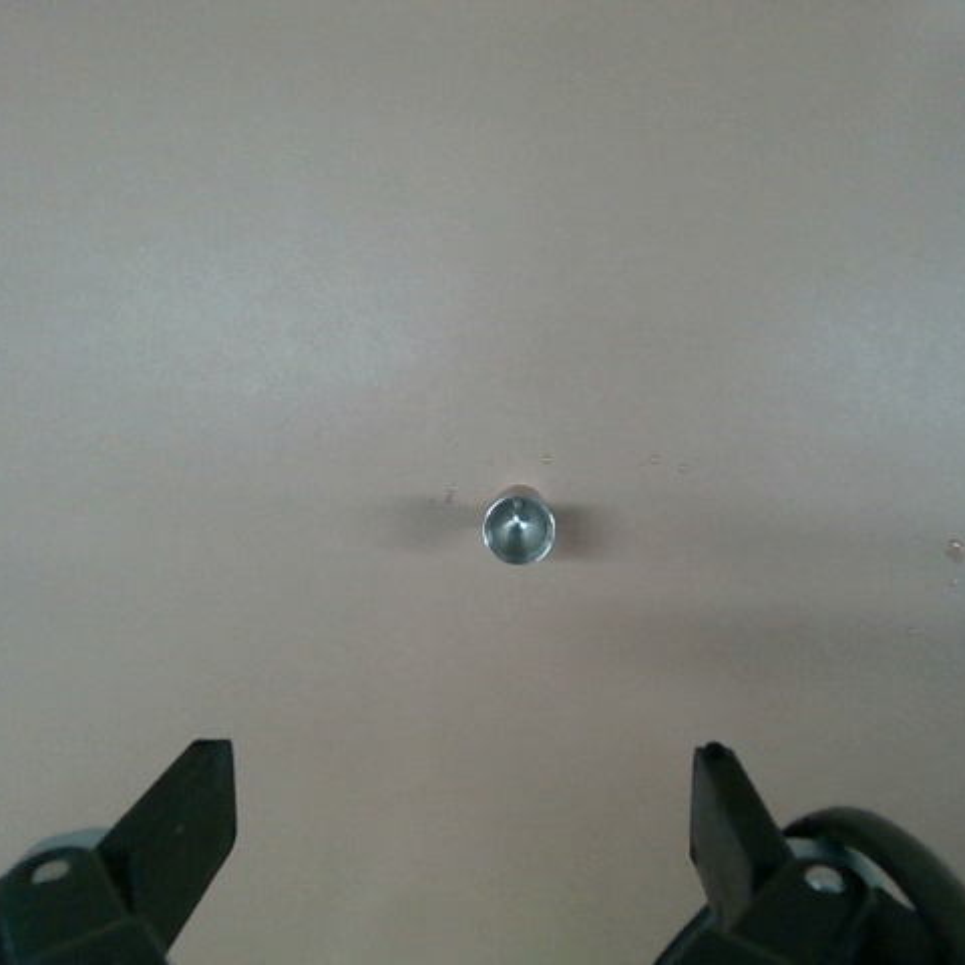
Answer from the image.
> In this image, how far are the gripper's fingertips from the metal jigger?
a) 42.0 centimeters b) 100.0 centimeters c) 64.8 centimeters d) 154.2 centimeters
a) 42.0 centimeters
